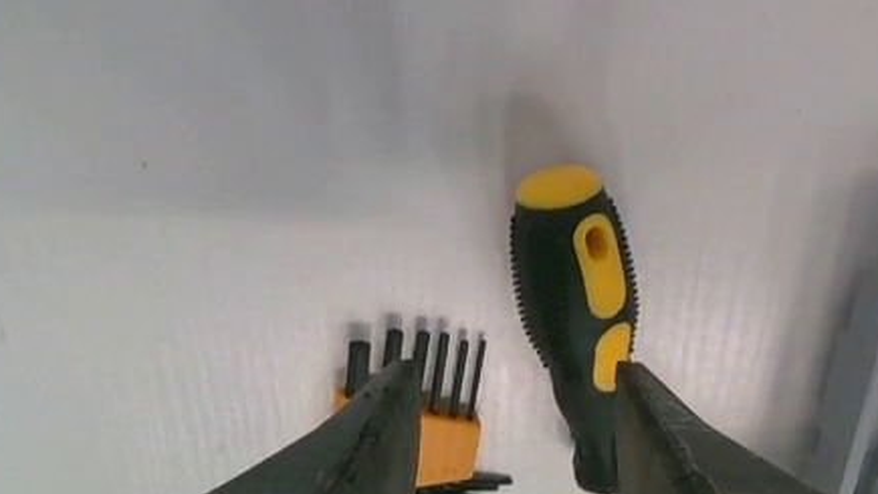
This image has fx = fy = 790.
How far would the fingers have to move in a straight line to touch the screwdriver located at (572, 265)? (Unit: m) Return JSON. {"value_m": 0.028}
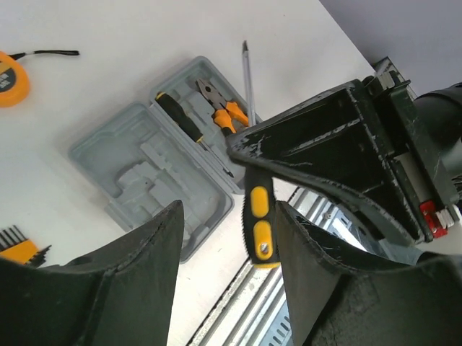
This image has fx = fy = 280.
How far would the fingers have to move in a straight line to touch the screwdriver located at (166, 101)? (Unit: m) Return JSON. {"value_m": 0.285}
